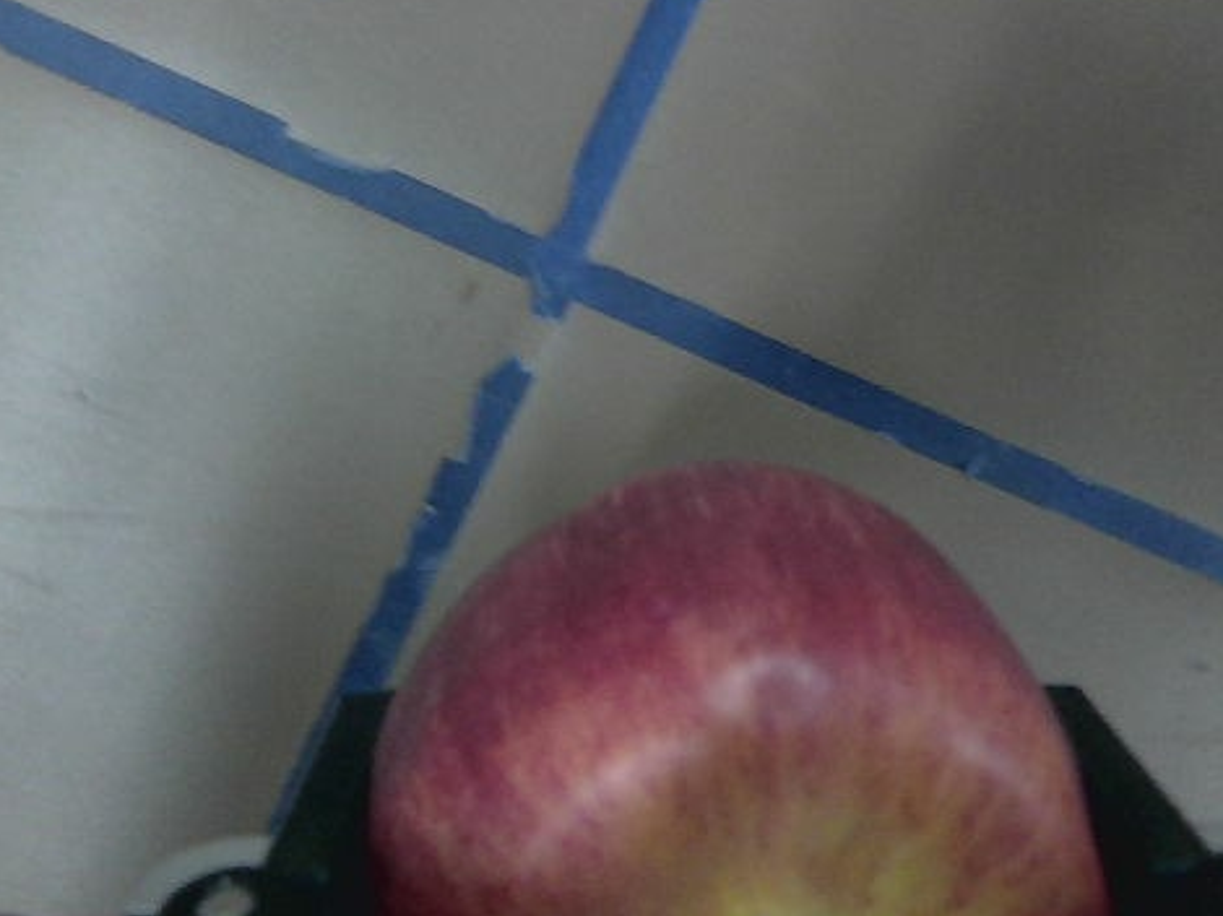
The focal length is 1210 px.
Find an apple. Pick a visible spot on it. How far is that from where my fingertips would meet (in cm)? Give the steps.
Where the fingertips would meet: pixel (704, 731), depth ≈ 16.0 cm
Apple: pixel (722, 698), depth ≈ 14.1 cm
Forward = object depth - fingertip depth = 14.1 - 16.0 = -1.9 cm
Right of the fingertips ≈ 0.1 cm
Down from the fingertips ≈ -1.1 cm
Total distance = √(forward² + right² + down²) = √((-1.9)² + 0.1² + (-1.1)²) = 2.2 cm
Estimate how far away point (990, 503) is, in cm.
26.9
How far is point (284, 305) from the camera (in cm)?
25.4
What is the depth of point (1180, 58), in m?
0.262
